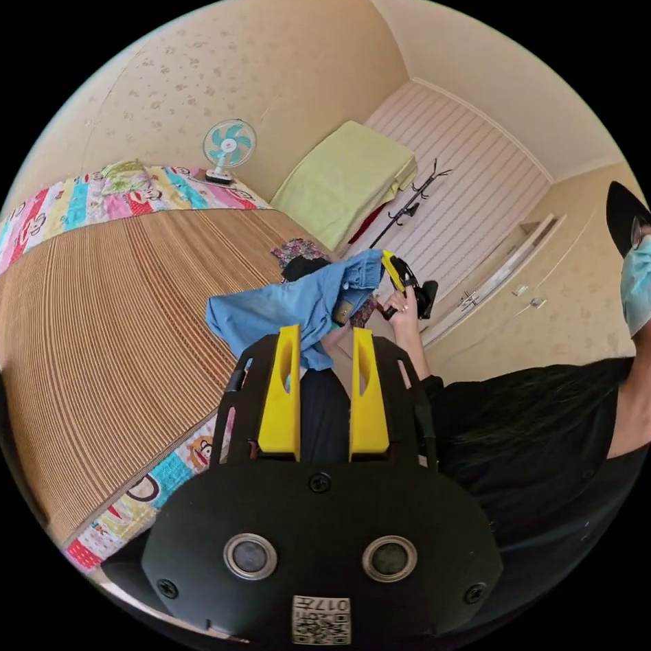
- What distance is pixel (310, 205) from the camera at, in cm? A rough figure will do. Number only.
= 188
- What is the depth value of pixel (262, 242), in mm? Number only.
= 839
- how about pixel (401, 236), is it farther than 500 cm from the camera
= No.
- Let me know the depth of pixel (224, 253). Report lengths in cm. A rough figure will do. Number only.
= 65
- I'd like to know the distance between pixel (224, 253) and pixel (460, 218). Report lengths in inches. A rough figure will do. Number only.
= 90
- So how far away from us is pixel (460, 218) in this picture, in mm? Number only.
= 1632
